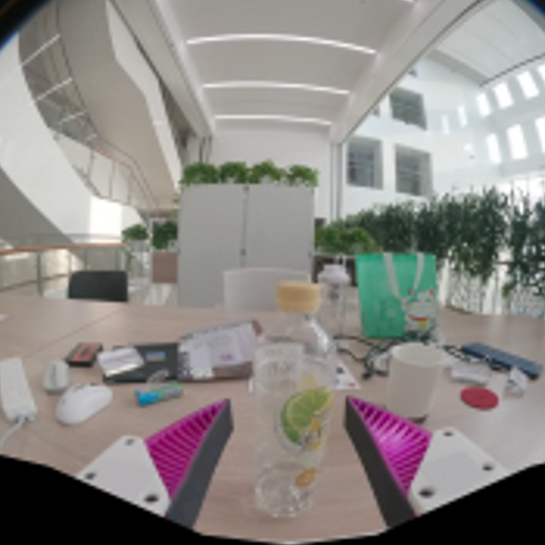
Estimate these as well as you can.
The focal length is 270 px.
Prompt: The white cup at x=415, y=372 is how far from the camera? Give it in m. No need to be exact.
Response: 0.3 meters

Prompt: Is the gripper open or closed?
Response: It is open.

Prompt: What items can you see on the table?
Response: There are clear bottles, a white cup, a green bag, a white computer mouse, a red disc, cables, papers and a few other small items.

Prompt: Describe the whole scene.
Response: A gripper with pink ridged inner surfaces reaches over a cluttered light wooden table, with a clear bottle decorated with a lime slice in front of it. Other items such as a white cup, a green bag and some cables are spread around. Behind the table are chairs, pale cabinets topped with plants, and a bright, high-ceilinged interior with more greenery.

